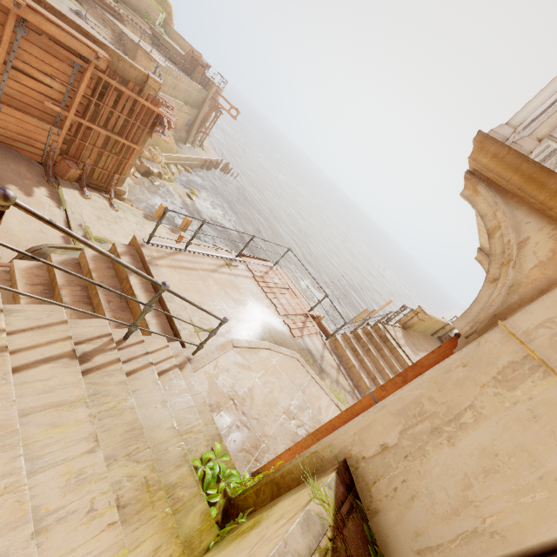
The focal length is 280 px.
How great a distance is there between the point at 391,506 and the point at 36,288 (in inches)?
238

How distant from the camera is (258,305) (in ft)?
25.5

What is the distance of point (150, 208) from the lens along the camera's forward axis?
67.7ft

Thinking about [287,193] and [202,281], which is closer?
[202,281]

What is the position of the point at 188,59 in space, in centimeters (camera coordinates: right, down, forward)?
(-888, -2159, 2747)

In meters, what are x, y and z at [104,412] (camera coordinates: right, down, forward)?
(-1.52, 1.18, 2.45)

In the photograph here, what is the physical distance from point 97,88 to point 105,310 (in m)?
10.1

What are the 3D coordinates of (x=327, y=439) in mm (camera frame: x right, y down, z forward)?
(439, 1432, 2484)

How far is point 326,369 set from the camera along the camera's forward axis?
25.7 ft

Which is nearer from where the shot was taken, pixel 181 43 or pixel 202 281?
pixel 202 281

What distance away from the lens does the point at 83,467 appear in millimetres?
1904

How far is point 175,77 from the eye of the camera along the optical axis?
23938 mm

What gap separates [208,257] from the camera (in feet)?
25.5

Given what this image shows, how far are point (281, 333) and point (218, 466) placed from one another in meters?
4.42

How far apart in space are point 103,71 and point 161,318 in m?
10.7

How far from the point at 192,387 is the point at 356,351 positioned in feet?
21.0

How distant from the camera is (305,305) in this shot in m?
9.91

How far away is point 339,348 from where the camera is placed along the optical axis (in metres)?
9.01

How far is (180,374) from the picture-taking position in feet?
12.3

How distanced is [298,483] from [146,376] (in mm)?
1956

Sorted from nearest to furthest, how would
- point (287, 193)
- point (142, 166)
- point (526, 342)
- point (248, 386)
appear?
point (526, 342)
point (248, 386)
point (142, 166)
point (287, 193)

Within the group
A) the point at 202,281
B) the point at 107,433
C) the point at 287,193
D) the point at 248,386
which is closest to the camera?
the point at 107,433

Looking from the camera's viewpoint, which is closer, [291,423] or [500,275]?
[500,275]
